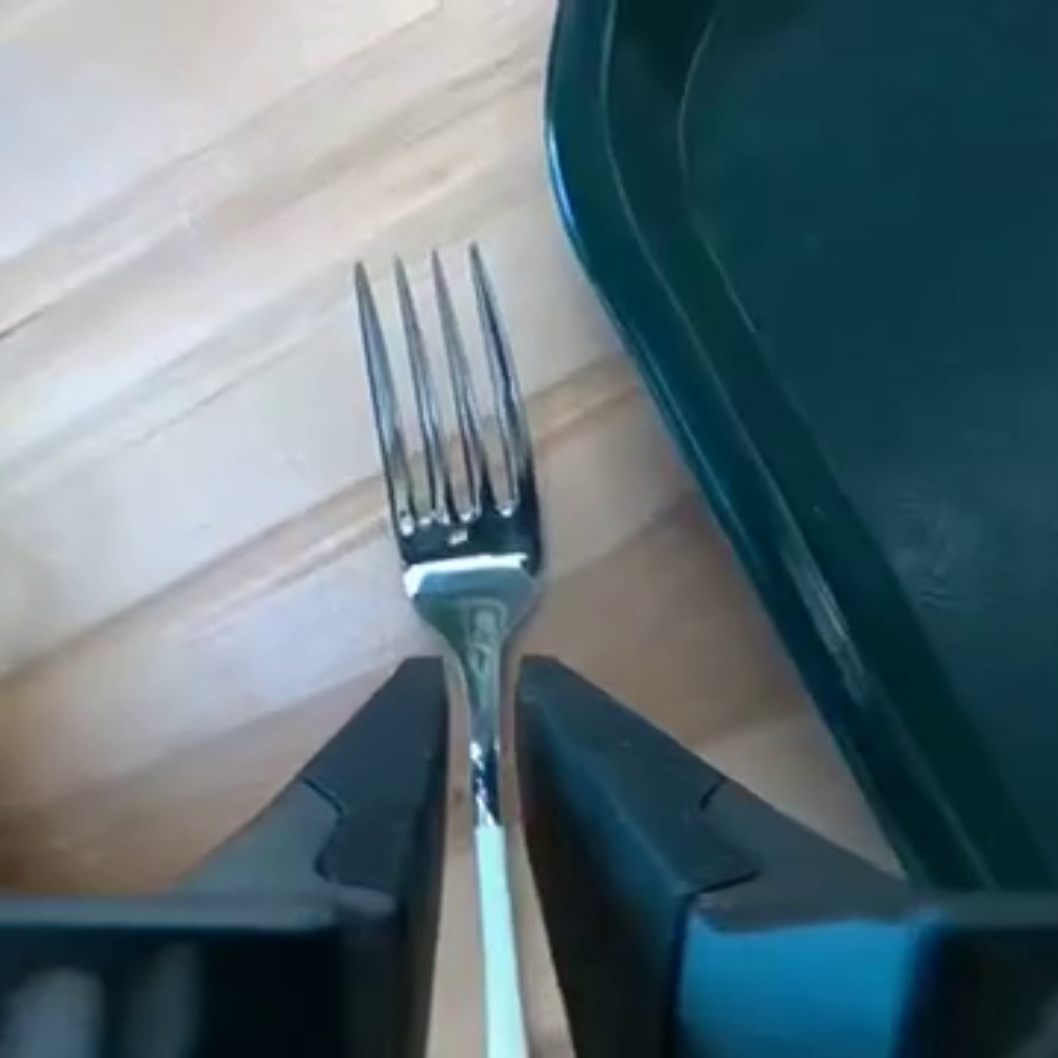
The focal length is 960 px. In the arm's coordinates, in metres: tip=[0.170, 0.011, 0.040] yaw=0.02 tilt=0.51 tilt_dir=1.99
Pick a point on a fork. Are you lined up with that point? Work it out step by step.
Fork: pixel (465, 524)
Spot straight below the gripper: (534, 685)
Offset right in the picture ~ -0.010 m
Offset up in the picture ~ 0.028 m
Picture right, in the arm's axes = (cos(yaw), sin(yaw)) = (cos(0.02), sin(0.02)) = (1.000, 0.020)
Picture up, in the arm's axes = (-sin(yaw), cos(yaw)) = (-0.020, 1.000)
Move = offset right * picture right + offset up * picture up = -0.010 * (1.000, 0.020) + 0.028 * (-0.020, 1.000) = (-0.011, 0.028) m
New position = tip + move = (0.170, 0.011) + (-0.011, 0.028) = (0.159, 0.039) m
Length of the move = sqrt((-0.011)**2 + 0.028**2) = 0.030 m
Lined up (within 0.02 m)? 0.030 >= 0.02, so no
